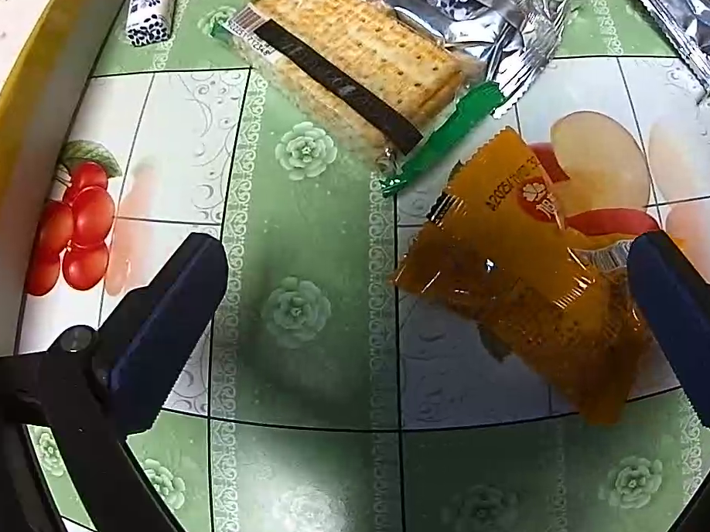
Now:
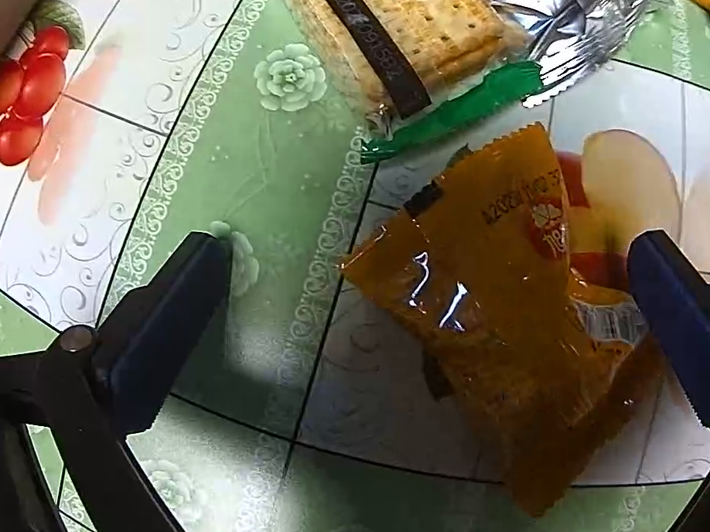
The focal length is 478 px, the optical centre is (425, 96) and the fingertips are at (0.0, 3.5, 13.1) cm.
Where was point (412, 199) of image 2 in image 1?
[431, 211]
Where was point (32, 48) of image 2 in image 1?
[72, 186]
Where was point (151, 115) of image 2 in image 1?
[201, 212]
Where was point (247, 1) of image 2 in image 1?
[249, 99]
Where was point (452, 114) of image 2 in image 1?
[441, 141]
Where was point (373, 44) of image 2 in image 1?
[365, 105]
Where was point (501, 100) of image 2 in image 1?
[475, 118]
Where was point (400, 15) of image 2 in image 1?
[378, 77]
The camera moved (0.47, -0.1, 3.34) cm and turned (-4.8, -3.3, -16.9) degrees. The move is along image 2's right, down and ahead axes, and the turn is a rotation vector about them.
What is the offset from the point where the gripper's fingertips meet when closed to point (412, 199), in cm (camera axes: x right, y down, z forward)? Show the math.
Match in image 1: (431, 211)
Lens distortion: small
Without the rotation = (431, 211) rotated by (4.8, 3.3, 16.9) degrees = (430, 171)
Disparity in y = 171 - 199 = -28 px
Pixels from centre = 171 - 96 = 75 px
Depth = (focal length * move down - pixels from centre * move ahead) / disparity = (478 * (-0.1) - 75 * 3.34) / (-28) = (-47.8 - 250.5) / (-28) = -298.3 / (-28) = 10.7 cm
Right of the camera = (x - centre x) * depth / focal length = (412 - 425) * 10.7 / 478 = -0.3 cm
Down from the camera = (y - centre y) * depth / focal length = (199 - 96) * 10.7 / 478 = 2.3 cm
Offset = (right, down, depth) - fingertips = (-0.3, 2.3, 10.7) - (0.0, 3.5, 13.1) = (-0.3, -1.2, -2.4) cm
If I closed now, would that point be between the fingertips? maybe
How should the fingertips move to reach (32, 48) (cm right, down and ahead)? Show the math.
Match in image 1: (72, 186)
Lens distortion: too large to triangulate
Depth by eye ≈ 12.9 cm
Right of the camera ≈ -14.3 cm
Down from the camera ≈ -1.8 cm
Offset = (right, down, depth) - fingertips = (-14.3, -1.8, 12.9) - (0.0, 3.5, 13.1) = (-14.3, -5.3, -0.2) cm
If I closed now, would that point be between the fingertips? no
